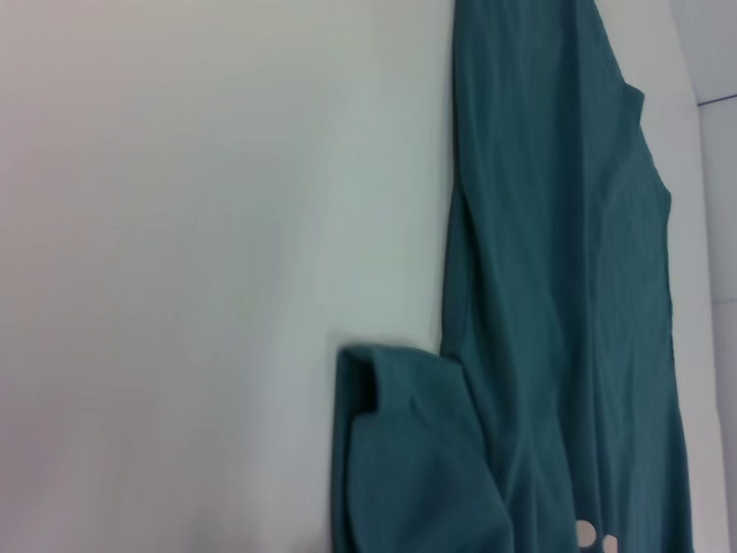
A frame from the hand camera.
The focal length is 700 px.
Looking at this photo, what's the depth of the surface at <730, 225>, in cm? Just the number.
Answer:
111.0
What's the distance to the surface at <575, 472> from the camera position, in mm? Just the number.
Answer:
370
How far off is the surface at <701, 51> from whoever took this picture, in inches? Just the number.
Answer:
45.1
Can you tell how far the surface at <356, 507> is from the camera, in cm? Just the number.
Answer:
21.5
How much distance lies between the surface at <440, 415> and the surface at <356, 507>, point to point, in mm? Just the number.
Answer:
63
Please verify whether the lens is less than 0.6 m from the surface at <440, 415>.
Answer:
Yep
